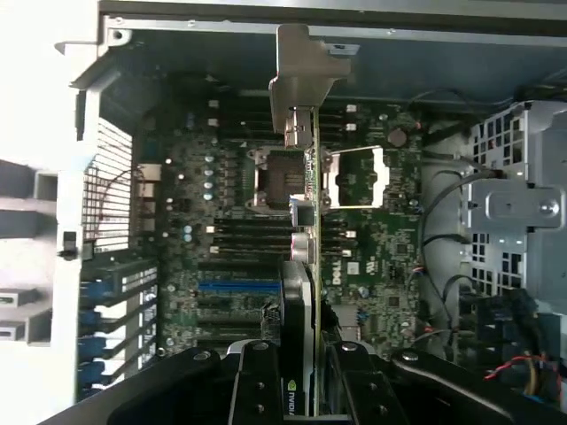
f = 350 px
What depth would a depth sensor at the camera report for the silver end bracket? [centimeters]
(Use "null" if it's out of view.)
The camera is 12 cm from the silver end bracket.
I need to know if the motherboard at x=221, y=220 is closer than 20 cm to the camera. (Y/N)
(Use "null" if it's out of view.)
N
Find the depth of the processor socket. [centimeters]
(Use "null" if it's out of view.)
38 cm or so.
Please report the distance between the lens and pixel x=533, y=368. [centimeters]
That's 30 cm.
